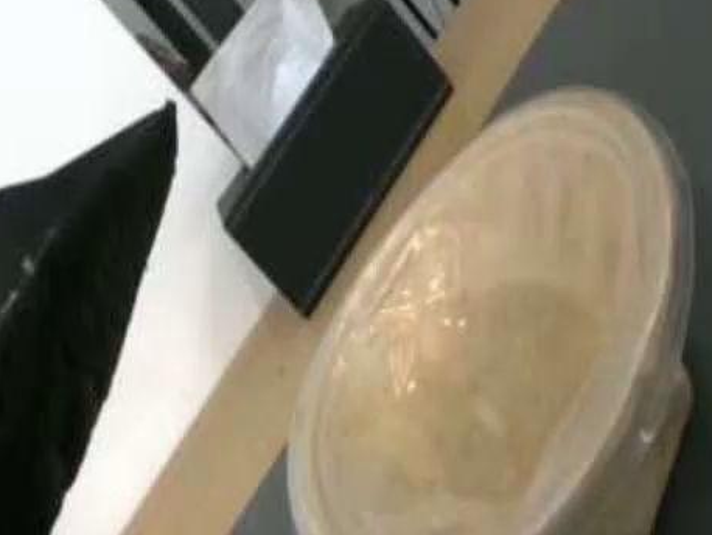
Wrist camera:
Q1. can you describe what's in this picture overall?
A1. it's a tilted, slightly blurry view of a white surface with a tan edge, with a black box that looks like a tissue holder with white tissue sticking out. a big beige bowl-like container with shiny clear plastic on it is on the right. a dark pointed shape comes in from the left side.

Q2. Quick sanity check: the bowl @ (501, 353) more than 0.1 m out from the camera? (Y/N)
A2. Y

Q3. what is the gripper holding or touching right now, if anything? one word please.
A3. nothing

